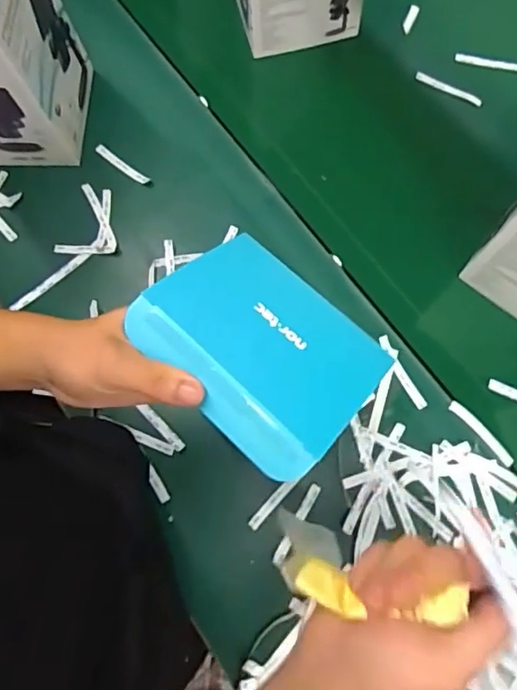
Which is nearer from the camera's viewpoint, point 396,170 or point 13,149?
point 13,149

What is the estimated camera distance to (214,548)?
0.610 m

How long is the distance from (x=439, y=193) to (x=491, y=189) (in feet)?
0.218

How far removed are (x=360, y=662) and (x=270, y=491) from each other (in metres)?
0.303

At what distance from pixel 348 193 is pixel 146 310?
51.3cm

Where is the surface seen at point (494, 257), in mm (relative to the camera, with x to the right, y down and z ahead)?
(246, -95, 576)

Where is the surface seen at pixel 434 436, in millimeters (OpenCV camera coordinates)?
(189, 91, 621)

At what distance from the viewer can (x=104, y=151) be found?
70.0cm

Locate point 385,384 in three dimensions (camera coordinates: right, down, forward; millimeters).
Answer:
(142, 37, 637)

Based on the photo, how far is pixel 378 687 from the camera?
0.307 metres

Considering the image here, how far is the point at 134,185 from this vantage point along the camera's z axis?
69.9 cm

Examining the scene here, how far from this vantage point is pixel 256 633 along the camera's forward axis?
0.576 meters

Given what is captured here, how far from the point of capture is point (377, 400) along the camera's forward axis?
63.1cm

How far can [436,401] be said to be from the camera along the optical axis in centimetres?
62.9

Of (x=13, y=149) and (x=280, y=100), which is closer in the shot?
(x=13, y=149)

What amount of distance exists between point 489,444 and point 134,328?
43.4 cm

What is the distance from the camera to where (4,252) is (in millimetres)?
685

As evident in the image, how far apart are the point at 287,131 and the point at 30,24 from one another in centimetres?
36.8

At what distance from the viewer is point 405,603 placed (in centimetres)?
31.8

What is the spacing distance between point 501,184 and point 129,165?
486mm
